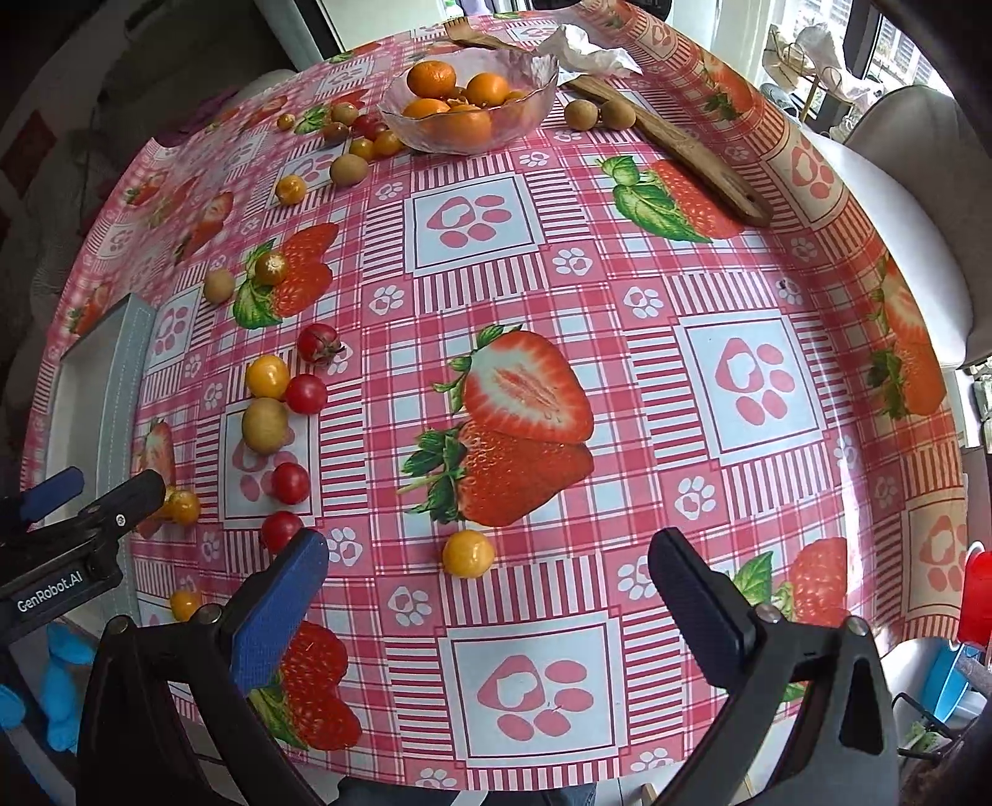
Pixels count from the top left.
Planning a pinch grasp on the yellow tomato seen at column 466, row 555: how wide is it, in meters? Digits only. 0.020
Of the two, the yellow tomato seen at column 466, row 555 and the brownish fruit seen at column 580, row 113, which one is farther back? brownish fruit
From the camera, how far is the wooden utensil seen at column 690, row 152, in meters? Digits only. 0.178
